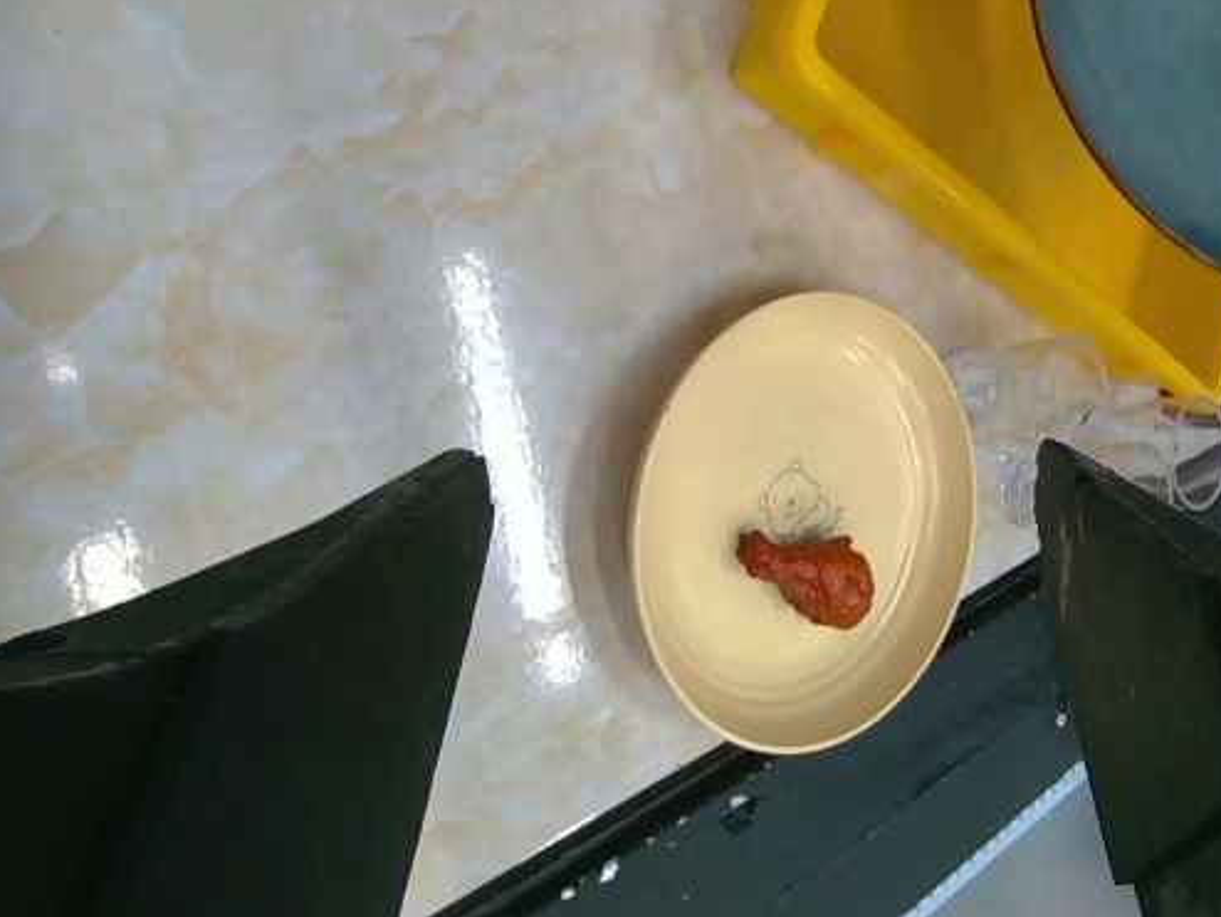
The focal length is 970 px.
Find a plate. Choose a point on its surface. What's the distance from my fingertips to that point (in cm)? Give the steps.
Where the fingertips would meet: pixel (757, 472), depth ≈ 14.9 cm
Plate: pixel (814, 426), depth ≈ 44.5 cm
Forward = object depth - fingertip depth = 44.5 - 14.9 = 29.6 cm
Right of the fingertips ≈ 2.8 cm
Down from the fingertips ≈ 1.7 cm
Straight-line distance = √(forward² + right² + down²) = √(29.6² + 2.8² + 1.7²) = 29.8 cm
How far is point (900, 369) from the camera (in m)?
0.464
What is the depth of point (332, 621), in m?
0.096
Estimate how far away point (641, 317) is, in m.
0.396
